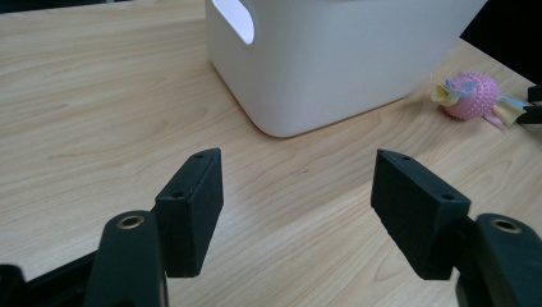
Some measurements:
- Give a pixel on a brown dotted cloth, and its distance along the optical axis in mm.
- not in frame
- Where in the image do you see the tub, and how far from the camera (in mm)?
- (332, 58), 210 millimetres
